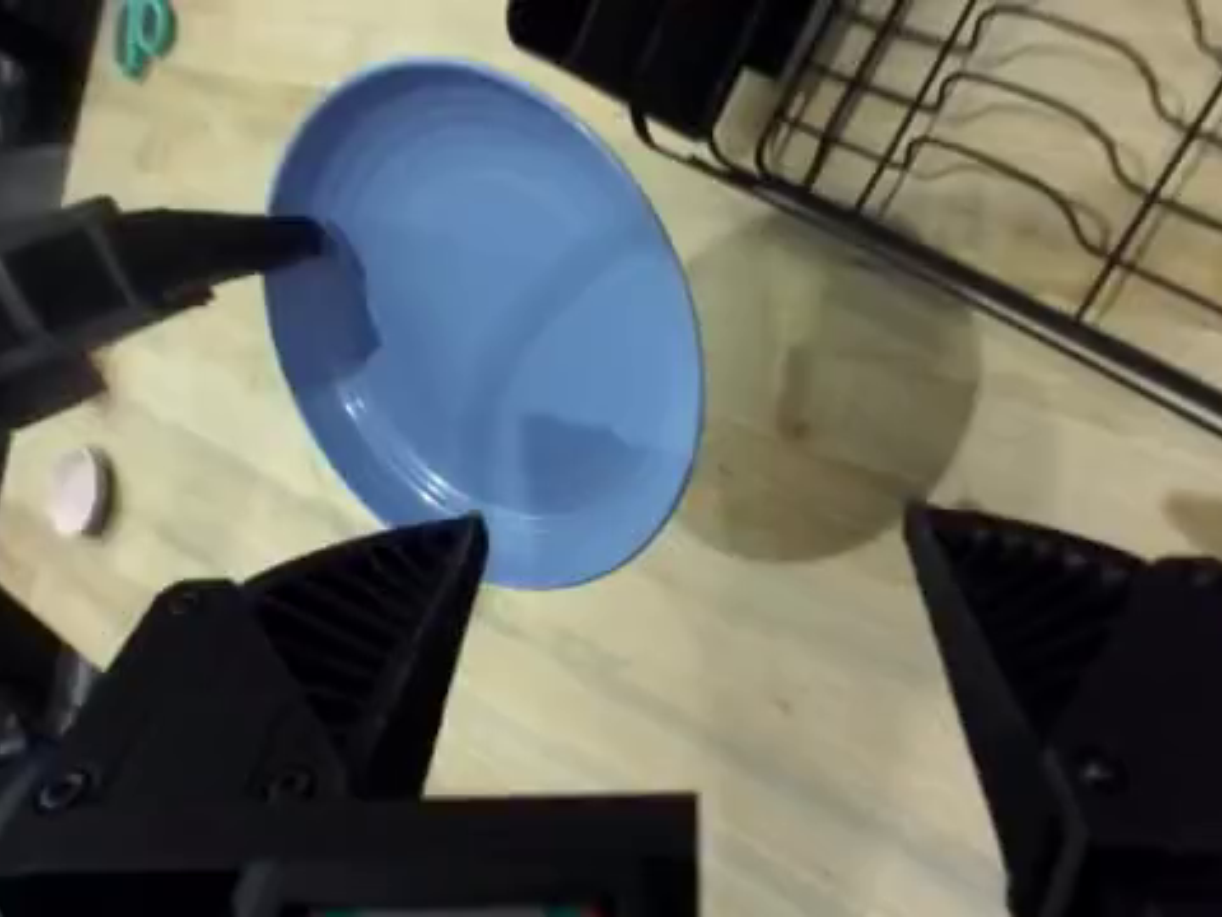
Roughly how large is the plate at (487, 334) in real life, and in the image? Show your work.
Physical size ≈ 16.9 cm
Edge pixels: (359, 76), (606, 571)
Size in the image = sqrt((606 - 359)^2 + (571 - 76)^2) = 553 px
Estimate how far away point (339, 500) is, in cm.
62.9
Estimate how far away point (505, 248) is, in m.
0.302
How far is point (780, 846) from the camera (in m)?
0.440
